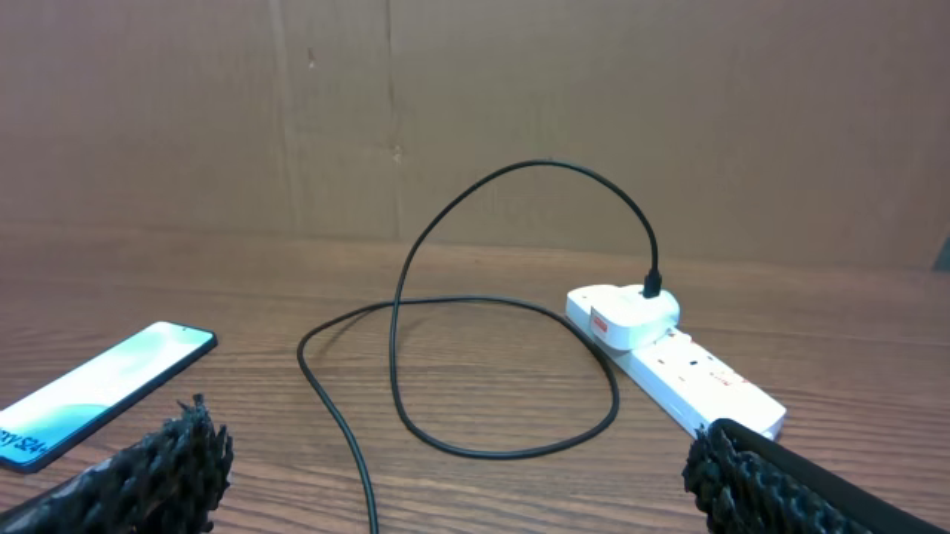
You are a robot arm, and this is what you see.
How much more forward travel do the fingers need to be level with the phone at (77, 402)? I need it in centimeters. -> 20.6
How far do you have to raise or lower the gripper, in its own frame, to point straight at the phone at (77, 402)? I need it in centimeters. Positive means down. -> 16.9
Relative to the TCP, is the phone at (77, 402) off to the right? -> nope
